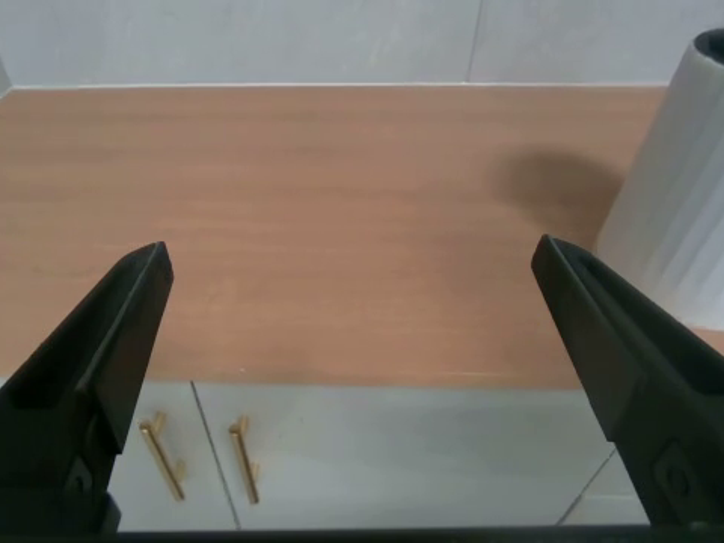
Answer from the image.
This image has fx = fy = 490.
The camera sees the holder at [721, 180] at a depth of 36 centimeters.
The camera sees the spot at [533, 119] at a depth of 75 centimeters.
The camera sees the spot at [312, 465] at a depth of 50 centimeters.
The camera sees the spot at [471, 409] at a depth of 42 centimeters.
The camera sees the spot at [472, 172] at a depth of 62 centimeters.
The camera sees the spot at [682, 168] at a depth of 38 centimeters.
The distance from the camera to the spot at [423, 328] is 43 centimeters.
